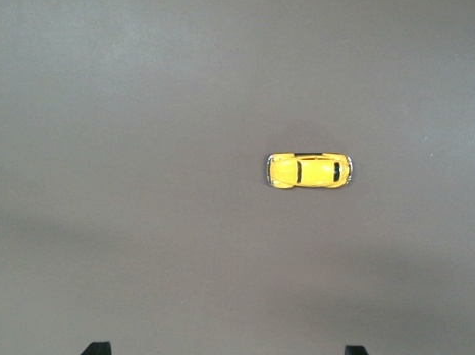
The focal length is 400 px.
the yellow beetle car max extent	0.112 meters
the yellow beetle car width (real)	0.045 meters
